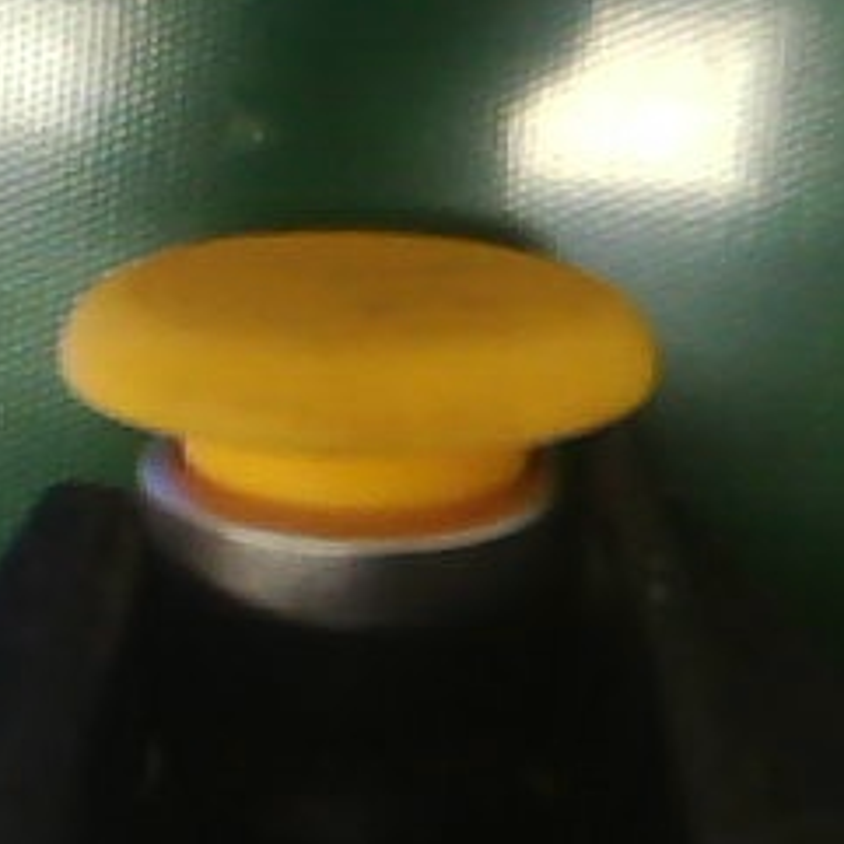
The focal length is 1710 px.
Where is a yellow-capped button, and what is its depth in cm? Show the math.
Location: (344, 379)
Opposite edges: (68, 379), (653, 379)
Apparent span = 653 − 68 = 585 px
Real span ≈ 4.1 cm
Distance from the camera = focal length × real span / apparent span = 1710 × 4.1 / 585 = 12.0 cm
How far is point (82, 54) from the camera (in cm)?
14.8
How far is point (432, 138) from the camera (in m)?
0.148
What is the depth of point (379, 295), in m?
0.125
